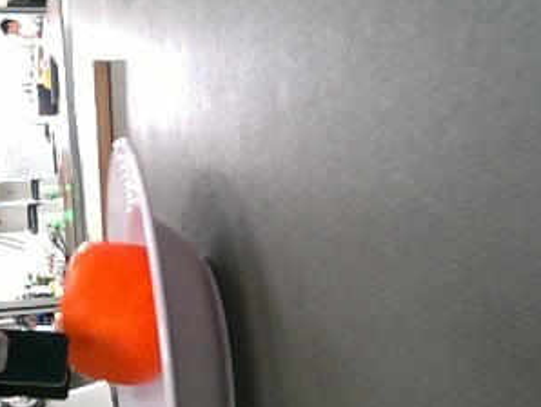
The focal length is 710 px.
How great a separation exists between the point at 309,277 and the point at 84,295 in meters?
0.139

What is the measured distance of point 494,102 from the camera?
0.119 metres

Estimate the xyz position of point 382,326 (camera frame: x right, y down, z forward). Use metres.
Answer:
(0.025, 0.028, 0.159)

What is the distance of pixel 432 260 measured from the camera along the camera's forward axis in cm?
13.8

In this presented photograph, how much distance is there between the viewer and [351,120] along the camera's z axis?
6.71 inches

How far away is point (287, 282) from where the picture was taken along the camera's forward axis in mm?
218

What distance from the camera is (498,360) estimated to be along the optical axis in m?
0.119

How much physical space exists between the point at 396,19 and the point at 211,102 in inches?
6.37

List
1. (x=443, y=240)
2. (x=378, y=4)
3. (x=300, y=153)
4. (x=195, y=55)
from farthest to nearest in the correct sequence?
(x=195, y=55) → (x=300, y=153) → (x=378, y=4) → (x=443, y=240)

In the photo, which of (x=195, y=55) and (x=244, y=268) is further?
(x=195, y=55)

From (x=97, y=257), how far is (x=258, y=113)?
113mm

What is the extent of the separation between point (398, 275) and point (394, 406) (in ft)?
0.097

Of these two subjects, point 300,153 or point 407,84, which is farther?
point 300,153

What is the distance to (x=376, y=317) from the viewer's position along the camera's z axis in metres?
0.160

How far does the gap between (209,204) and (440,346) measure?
0.613 feet

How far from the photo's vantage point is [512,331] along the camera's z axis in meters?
0.115

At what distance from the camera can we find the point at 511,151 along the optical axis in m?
0.115

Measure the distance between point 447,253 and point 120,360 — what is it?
0.203 meters

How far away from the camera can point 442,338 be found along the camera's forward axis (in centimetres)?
13.5

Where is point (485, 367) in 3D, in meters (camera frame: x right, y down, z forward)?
(0.037, 0.028, 0.122)

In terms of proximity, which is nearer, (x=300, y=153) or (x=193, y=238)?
(x=300, y=153)

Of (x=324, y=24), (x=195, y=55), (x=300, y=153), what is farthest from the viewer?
(x=195, y=55)

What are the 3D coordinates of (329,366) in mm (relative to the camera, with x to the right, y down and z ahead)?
(16, 44, 188)
